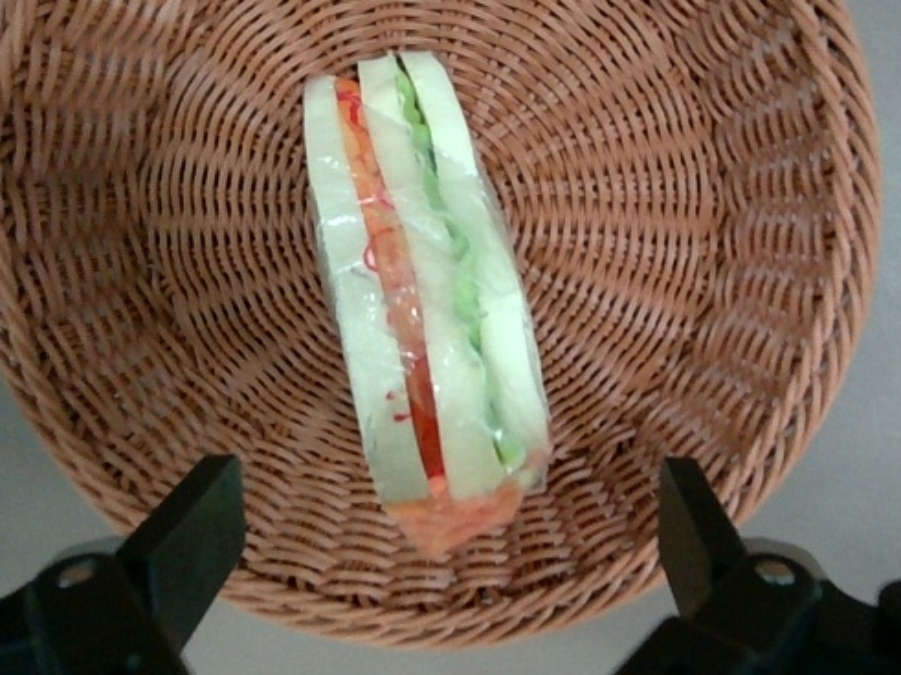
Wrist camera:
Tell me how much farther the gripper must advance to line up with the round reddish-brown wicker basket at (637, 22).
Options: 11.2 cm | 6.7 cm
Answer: 11.2 cm
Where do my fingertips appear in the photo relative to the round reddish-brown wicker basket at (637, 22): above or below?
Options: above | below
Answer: below
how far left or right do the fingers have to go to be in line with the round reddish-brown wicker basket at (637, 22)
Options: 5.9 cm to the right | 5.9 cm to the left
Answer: 5.9 cm to the right
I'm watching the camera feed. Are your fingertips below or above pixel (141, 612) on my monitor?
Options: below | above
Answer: above
